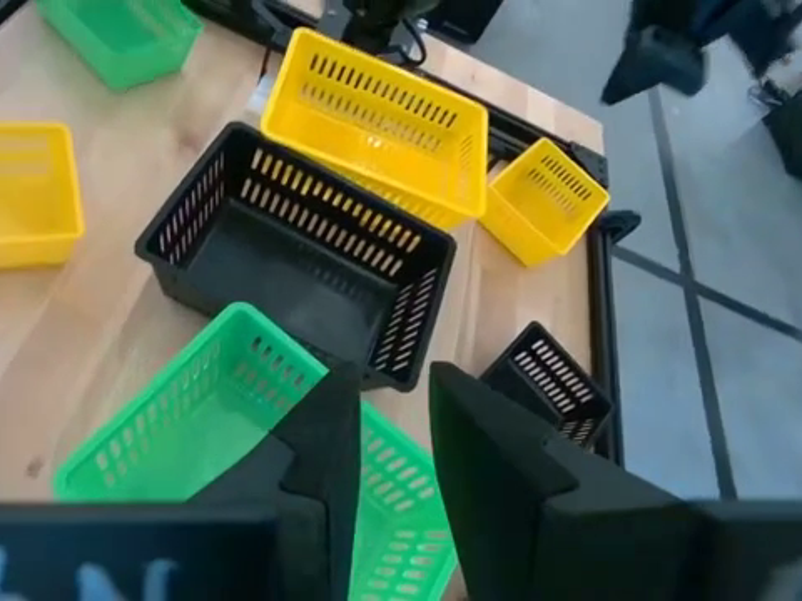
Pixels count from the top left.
**the black basket at (268, 236) less than 54 centimetres from the end effector fingertips
[A] No
[B] Yes**
B

